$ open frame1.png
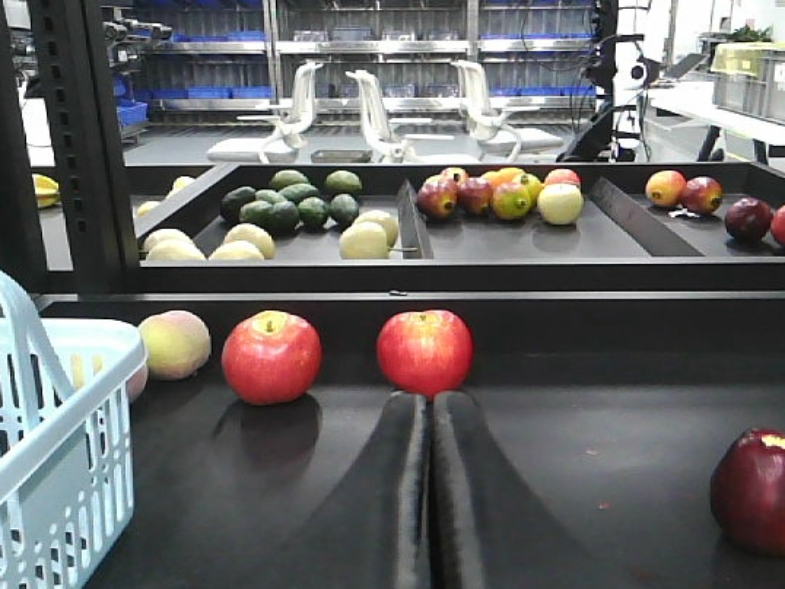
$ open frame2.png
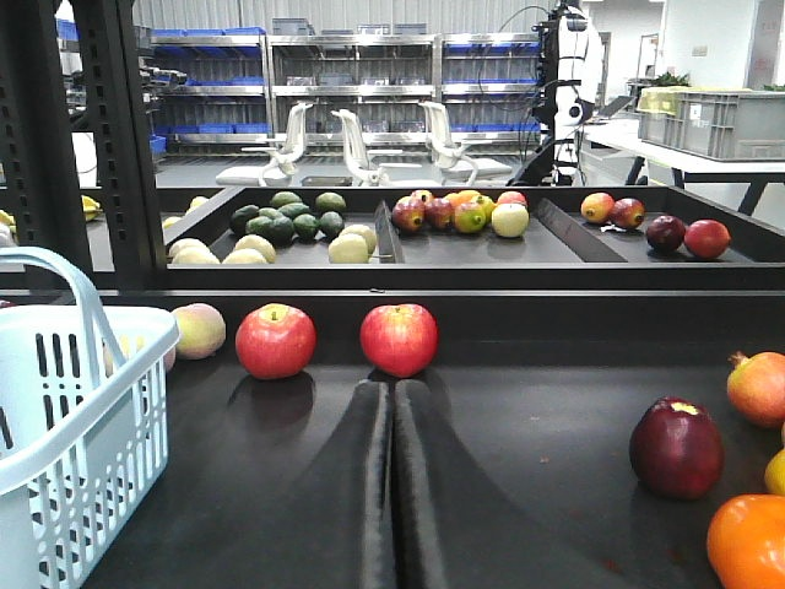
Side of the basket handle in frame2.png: left.
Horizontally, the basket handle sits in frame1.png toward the left.
